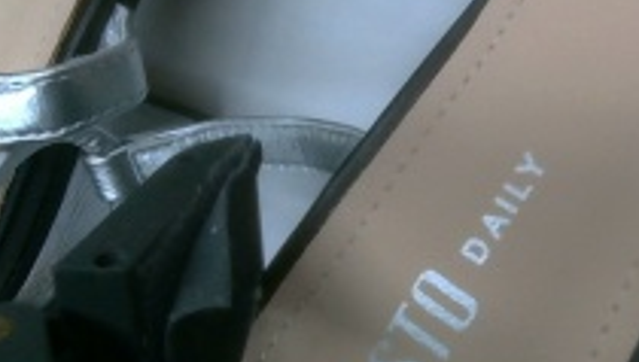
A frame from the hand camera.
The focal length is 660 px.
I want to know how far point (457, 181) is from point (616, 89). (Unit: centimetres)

I get 3.2 centimetres.

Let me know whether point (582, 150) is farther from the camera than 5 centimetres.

yes

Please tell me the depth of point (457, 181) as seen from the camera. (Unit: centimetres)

I'd say 11.3 centimetres.

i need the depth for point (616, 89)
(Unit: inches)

It's about 4.2 inches away.

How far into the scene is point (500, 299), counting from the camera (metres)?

Maybe 0.108 metres.

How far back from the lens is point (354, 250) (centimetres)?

About 10.6 centimetres from the camera.

